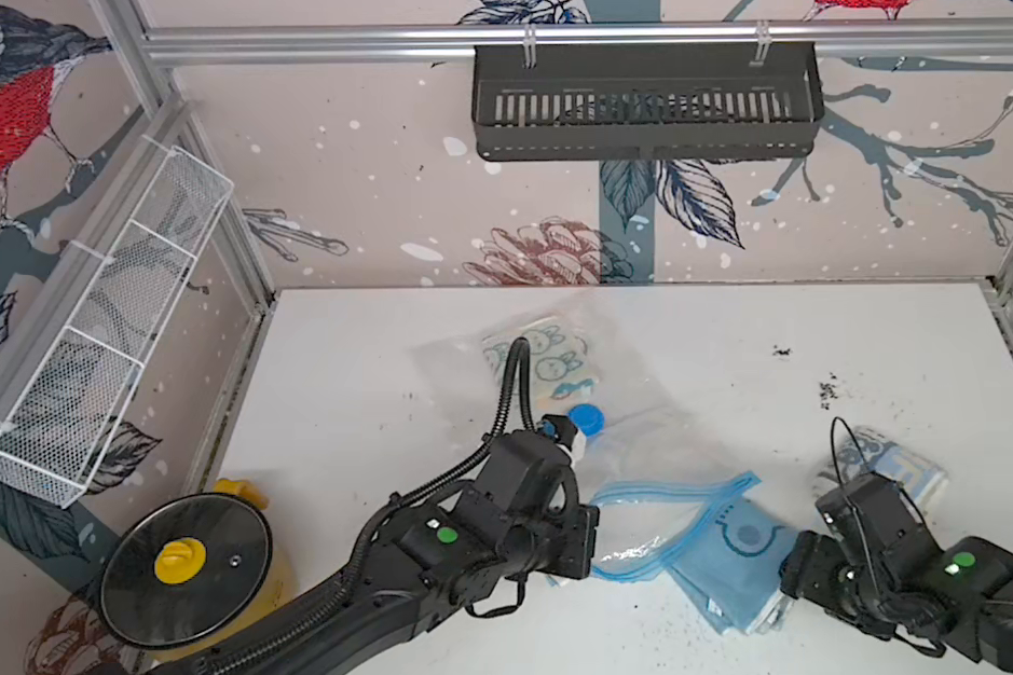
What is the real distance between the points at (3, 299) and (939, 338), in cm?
116.6
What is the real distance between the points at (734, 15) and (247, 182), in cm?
69.3
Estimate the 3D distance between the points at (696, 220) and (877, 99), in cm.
30.3
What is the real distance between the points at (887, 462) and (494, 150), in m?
0.618
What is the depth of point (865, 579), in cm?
69.5
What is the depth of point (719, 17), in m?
0.953
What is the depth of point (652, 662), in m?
0.866
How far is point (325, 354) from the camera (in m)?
1.178
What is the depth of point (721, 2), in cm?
93.8
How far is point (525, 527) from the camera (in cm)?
67.6
